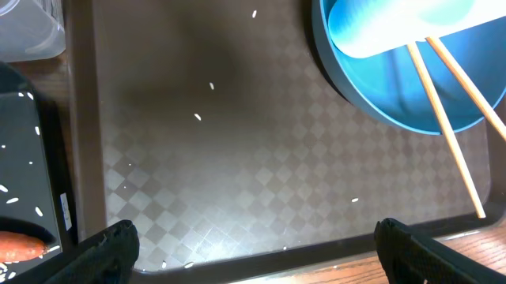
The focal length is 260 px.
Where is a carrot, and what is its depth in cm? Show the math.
Position in the image: (21, 248)
Opposite edges: (22, 234), (22, 260)
Size in the image = 260 − 234 = 26 px
Physical size ≈ 1.6 cm
Distance = focal length × physical size / size in the image = 260 × 1.6 / 26 = 16.0 cm
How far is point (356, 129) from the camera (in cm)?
23.9
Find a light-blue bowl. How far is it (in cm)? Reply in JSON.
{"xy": [376, 80], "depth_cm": 24.5}
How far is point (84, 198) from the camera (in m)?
0.173
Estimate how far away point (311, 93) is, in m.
0.229
